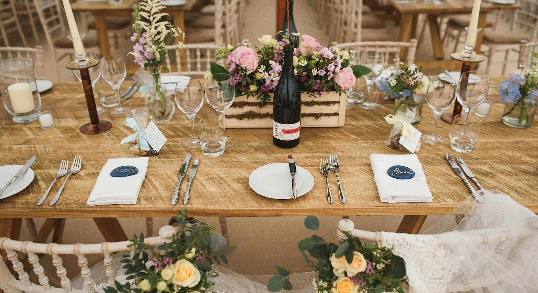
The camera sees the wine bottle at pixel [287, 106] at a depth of 1.59m.
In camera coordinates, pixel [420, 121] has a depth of 1.76m.
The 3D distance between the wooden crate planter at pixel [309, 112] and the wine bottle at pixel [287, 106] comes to 0.15m.
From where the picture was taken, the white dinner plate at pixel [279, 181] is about 1.47m away.
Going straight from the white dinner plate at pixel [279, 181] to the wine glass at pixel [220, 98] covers 0.29m.
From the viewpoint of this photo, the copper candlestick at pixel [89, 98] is 1.69m away.
